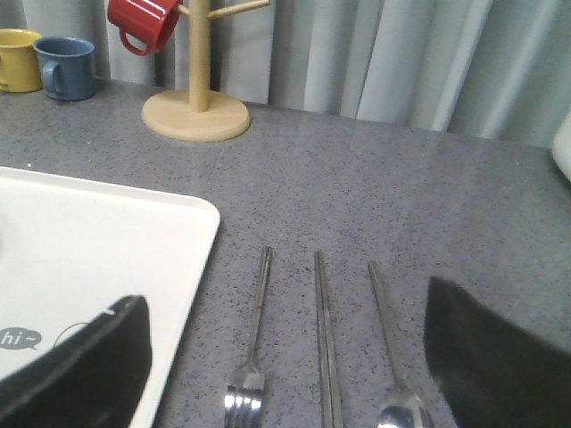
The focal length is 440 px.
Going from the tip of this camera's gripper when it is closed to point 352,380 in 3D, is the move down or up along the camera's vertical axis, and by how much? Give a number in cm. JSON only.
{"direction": "down", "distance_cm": 9.7}

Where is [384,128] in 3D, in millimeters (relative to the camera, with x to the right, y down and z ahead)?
(155, -114, 673)

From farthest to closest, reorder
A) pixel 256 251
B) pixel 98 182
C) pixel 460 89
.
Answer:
pixel 460 89 > pixel 98 182 > pixel 256 251

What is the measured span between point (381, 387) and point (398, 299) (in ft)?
0.302

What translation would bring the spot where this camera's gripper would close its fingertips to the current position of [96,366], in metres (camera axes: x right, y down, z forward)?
(-0.039, 0.000, -0.031)

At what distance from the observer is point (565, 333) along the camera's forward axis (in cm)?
38.4

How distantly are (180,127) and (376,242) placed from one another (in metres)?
0.291

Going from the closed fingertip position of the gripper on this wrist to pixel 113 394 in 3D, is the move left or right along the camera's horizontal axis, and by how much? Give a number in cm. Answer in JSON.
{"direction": "left", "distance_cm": 3.8}

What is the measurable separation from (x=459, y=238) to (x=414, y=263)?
0.075m

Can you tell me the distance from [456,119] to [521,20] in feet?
0.515

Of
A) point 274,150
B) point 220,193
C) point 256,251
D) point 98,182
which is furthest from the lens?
point 274,150

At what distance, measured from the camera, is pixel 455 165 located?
605 millimetres

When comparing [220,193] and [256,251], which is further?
[220,193]

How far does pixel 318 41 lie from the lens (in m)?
0.637

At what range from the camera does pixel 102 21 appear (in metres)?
0.655

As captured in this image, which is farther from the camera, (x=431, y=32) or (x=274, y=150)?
(x=431, y=32)

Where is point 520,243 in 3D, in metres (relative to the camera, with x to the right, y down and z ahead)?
(0.257, 0.043, 0.479)

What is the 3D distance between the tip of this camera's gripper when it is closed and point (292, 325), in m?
0.247

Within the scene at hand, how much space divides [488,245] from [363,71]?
327mm

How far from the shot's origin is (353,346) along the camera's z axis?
1.133 ft

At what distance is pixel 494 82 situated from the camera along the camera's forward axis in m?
0.666

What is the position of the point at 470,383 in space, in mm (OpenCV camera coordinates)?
(40, 38, 94)

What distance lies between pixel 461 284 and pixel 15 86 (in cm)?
61.5

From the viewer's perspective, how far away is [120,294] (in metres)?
0.356

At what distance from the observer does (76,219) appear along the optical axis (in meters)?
0.417

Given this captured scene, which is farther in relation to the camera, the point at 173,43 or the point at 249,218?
the point at 173,43

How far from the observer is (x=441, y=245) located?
459 mm
